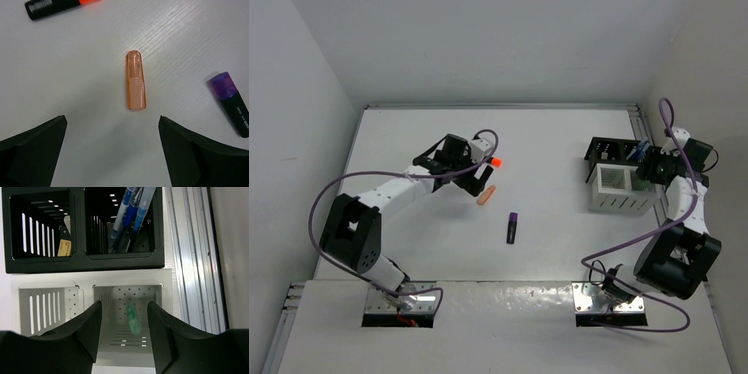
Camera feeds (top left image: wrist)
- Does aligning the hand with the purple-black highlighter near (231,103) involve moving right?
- Yes
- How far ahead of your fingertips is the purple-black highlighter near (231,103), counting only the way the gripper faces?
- Around 2.3 inches to go.
